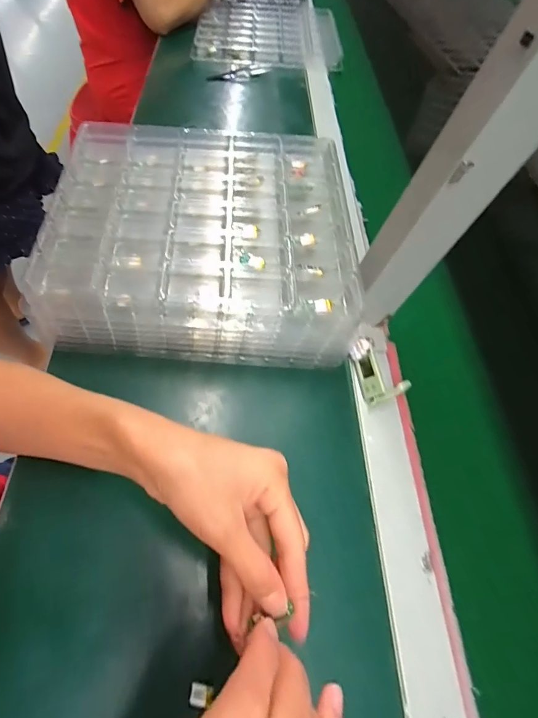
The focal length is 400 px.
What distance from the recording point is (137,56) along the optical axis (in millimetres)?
733

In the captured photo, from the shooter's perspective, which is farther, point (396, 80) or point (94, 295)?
point (396, 80)

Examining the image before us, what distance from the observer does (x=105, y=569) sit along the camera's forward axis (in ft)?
1.099

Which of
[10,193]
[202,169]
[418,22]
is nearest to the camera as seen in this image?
[202,169]

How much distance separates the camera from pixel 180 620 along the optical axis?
33.8 cm

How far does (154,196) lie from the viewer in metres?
0.383

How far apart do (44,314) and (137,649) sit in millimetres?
263

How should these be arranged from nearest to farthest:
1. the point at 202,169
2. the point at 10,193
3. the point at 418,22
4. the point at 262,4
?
the point at 202,169
the point at 10,193
the point at 262,4
the point at 418,22

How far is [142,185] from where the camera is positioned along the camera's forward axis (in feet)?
1.280

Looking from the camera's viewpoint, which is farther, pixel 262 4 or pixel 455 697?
pixel 262 4

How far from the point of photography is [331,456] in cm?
42.0

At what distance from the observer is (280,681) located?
0.215 m

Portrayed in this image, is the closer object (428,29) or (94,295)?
(94,295)

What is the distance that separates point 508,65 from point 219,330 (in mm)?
266

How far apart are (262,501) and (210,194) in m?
0.297

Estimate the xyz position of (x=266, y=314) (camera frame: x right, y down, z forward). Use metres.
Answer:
(-0.004, -0.042, 0.346)

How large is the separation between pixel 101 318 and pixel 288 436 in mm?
219

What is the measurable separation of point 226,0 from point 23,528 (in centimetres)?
102.8

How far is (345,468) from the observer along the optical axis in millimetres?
416

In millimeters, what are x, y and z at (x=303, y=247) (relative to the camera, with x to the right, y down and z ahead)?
(32, -113, 384)

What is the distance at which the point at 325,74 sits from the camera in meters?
0.688

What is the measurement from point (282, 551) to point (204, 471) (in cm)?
6.2

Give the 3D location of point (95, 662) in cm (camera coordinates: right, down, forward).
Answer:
(-13.0, 21.2, 31.9)
